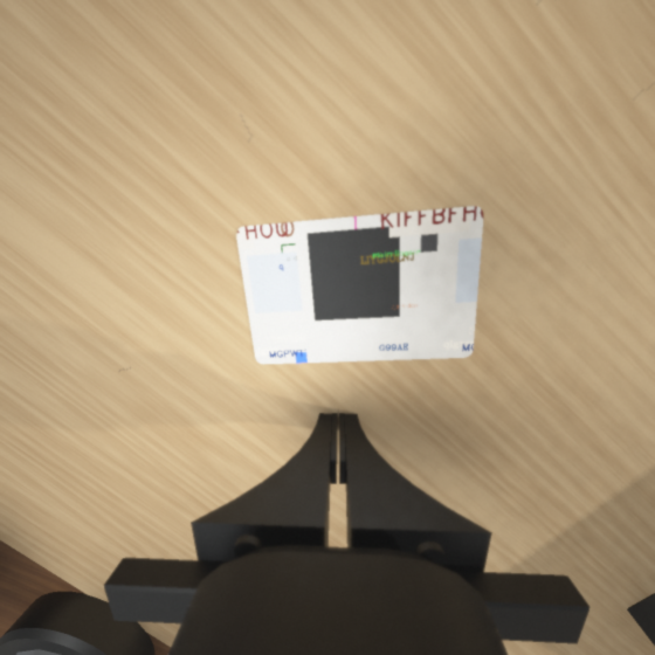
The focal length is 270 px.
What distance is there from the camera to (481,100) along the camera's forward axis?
0.081 meters

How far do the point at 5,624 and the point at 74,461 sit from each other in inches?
6.77

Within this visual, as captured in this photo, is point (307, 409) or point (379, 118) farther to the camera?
point (307, 409)

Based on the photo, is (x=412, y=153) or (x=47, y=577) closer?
(x=412, y=153)

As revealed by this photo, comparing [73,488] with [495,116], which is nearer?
[495,116]

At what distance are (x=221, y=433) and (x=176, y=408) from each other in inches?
0.93

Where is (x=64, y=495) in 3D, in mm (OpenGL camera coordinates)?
(-142, -91, -144)

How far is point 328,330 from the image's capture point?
10.5 centimetres

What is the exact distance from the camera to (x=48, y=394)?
0.127 meters

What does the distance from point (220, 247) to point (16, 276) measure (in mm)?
90

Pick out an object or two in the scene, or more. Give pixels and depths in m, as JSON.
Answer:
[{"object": "card", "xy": [364, 287], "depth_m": 0.099}]

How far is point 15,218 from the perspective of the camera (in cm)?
10.4

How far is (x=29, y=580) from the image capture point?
168mm

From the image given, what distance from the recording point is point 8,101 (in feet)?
0.306

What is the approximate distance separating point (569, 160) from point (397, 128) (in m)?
0.055

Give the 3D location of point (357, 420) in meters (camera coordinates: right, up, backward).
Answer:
(0.012, -0.038, -0.109)

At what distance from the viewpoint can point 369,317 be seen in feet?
0.334

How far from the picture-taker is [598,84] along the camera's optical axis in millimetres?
78
